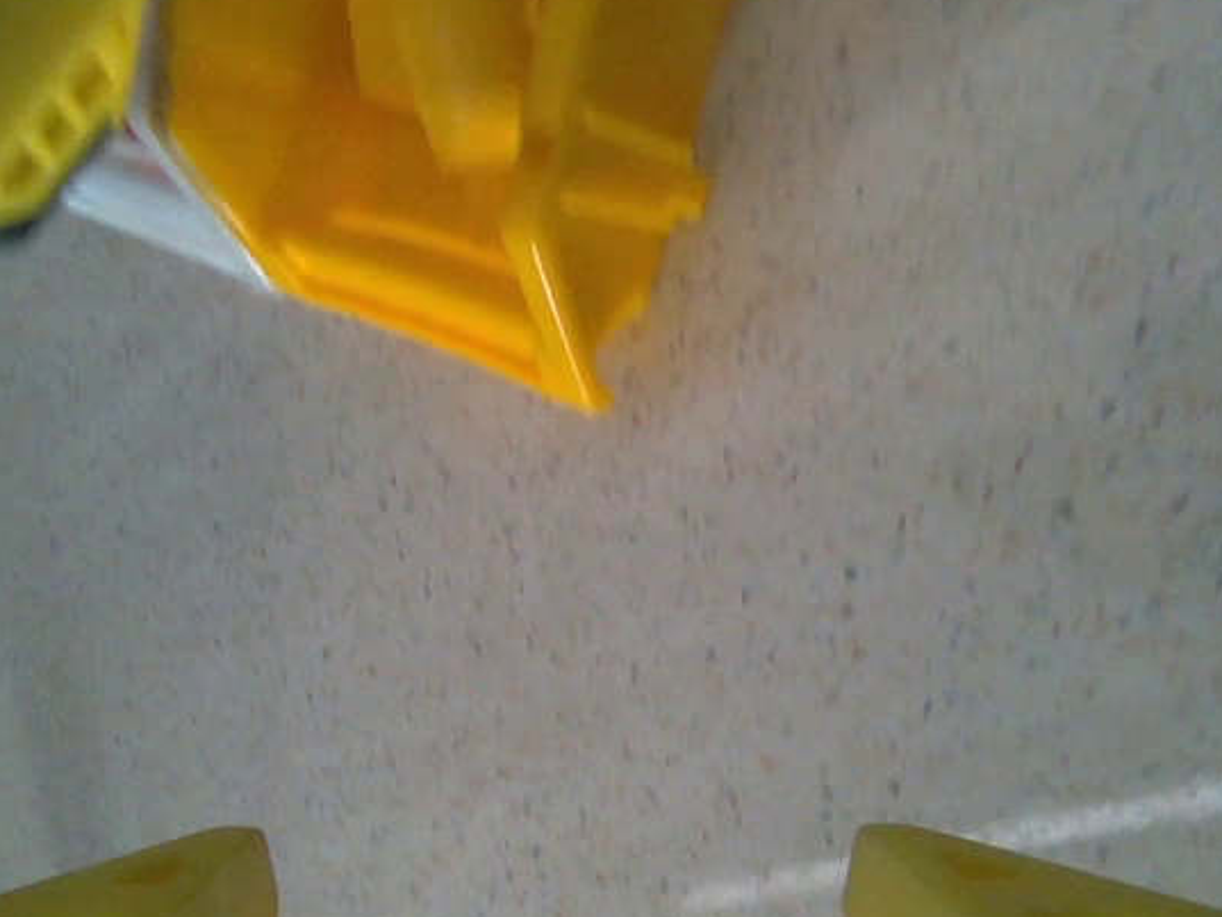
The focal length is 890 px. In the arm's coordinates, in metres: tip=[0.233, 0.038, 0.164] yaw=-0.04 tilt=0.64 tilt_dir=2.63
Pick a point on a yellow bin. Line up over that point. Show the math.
Yellow bin: at (413, 178)
Spot straight below the gripper: (900, 582)
Gap right in the image ≈ -0.147 m
Gap up in the image ≈ 0.110 m
Image right, in the arm's axes = (cos(yaw), sin(yaw)) = (cos(-0.04), sin(-0.04)) = (0.999, -0.040)
Image up, in the arm's axes = (-sin(yaw), cos(yaw)) = (0.040, 0.999)
Move = gap right * image right + gap up * image up = -0.147 * (0.999, -0.040) + 0.110 * (0.040, 0.999) = (-0.142, 0.116) m
New position = tip + move = (0.233, 0.038) + (-0.142, 0.116) = (0.091, 0.154) m
Distance to move = sqrt((-0.142)^2 + 0.116^2) = 0.183 m
Lined up to begin with (within 0.02 m)? 0.183 >= 0.02, so no
